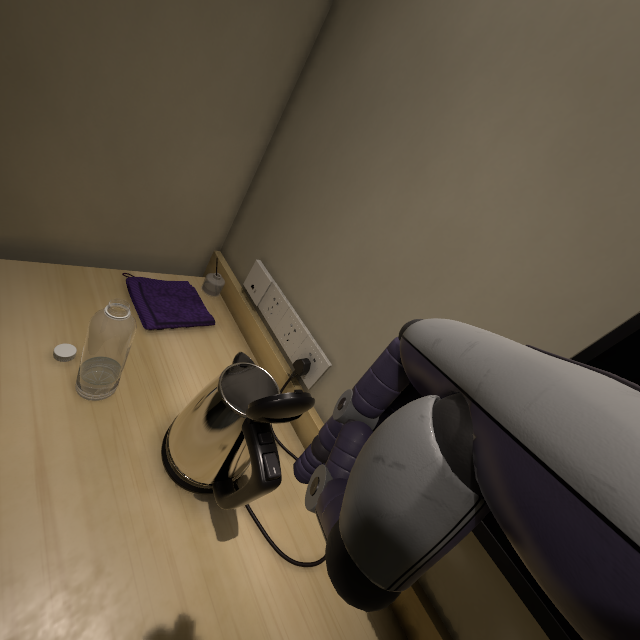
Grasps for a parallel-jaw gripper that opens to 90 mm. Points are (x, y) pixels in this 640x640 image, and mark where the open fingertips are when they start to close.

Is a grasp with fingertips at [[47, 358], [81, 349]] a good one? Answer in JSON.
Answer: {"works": true}

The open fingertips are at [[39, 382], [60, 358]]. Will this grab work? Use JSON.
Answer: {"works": false, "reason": "finger_hits_object"}

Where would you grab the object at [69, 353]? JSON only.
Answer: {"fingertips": [[43, 353], [85, 355]]}

